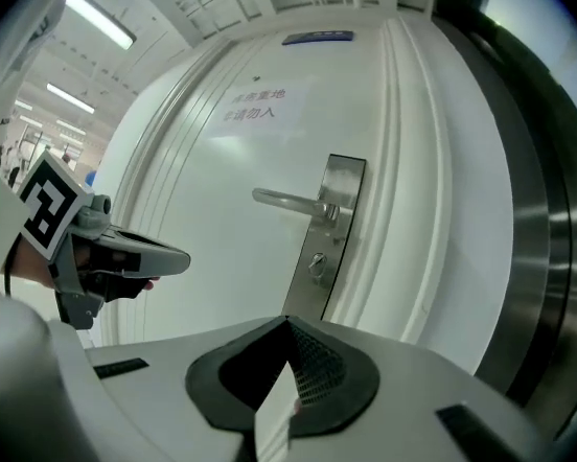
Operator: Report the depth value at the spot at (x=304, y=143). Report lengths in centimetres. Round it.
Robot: Around 31 cm.
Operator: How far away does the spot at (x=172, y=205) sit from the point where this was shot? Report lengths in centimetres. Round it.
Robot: Around 40 cm.
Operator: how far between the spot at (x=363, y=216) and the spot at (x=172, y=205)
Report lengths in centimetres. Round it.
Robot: Around 48 cm.
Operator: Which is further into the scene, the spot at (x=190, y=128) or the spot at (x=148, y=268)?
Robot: The spot at (x=190, y=128).
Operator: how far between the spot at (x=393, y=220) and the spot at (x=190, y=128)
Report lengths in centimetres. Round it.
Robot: Around 66 cm.
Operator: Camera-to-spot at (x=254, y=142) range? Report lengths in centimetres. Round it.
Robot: Around 35 cm.
